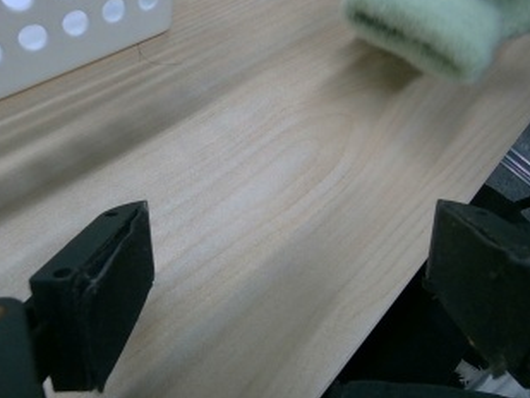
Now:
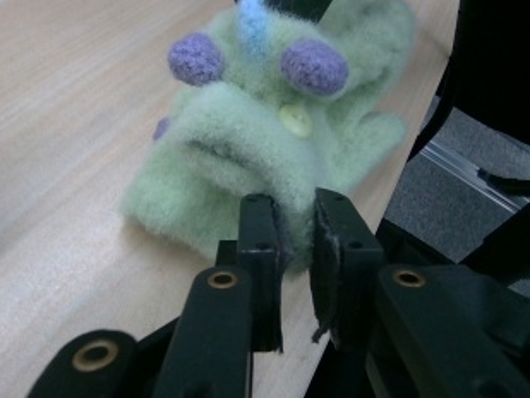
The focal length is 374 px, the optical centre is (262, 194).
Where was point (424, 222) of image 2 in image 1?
hidden
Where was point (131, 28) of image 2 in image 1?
out of view
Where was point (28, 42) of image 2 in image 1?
out of view
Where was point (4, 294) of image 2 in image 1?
[248, 103]
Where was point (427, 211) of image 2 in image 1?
hidden
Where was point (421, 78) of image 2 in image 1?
out of view
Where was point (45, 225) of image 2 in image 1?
[272, 71]
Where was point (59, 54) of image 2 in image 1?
out of view
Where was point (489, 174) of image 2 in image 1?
out of view
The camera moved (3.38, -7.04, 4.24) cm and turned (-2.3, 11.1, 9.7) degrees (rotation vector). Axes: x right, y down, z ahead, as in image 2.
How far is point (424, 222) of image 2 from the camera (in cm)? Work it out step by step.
Same point in image 1: hidden, so can't triangulate
Depth by eye ≈ 111.9 cm
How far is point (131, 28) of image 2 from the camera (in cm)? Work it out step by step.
Same point in image 1: out of view, so can't triangulate
Depth by eye ≈ 17.7 cm
